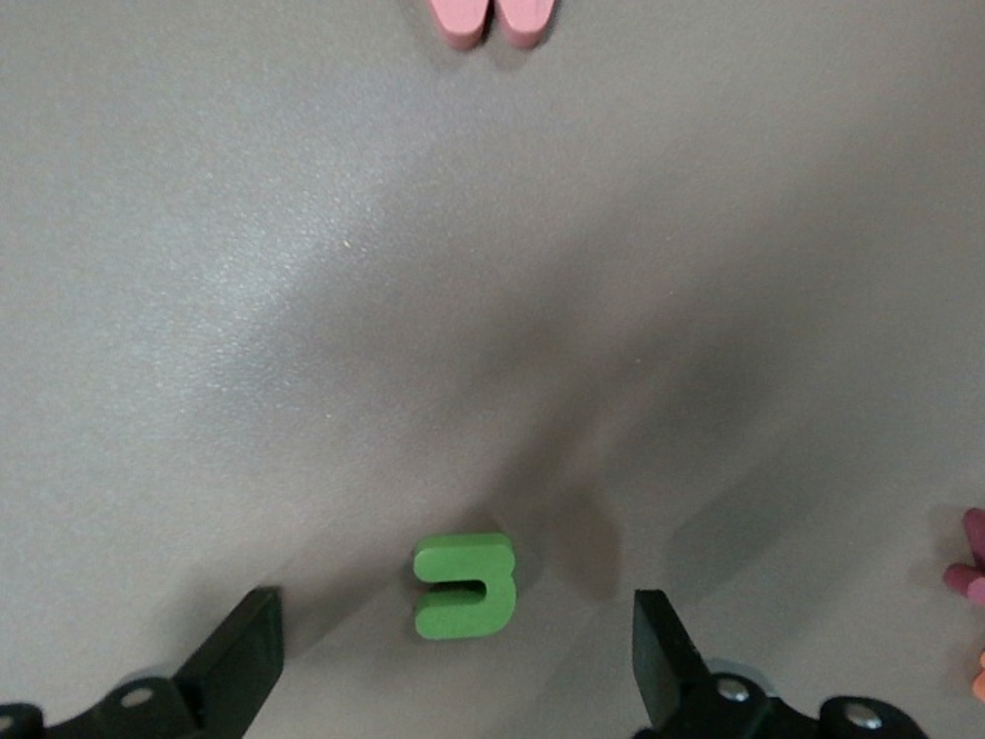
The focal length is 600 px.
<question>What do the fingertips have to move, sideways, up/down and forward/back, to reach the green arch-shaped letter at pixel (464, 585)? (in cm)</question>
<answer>0.2 to the right, then 1.1 up, then 1.5 back</answer>
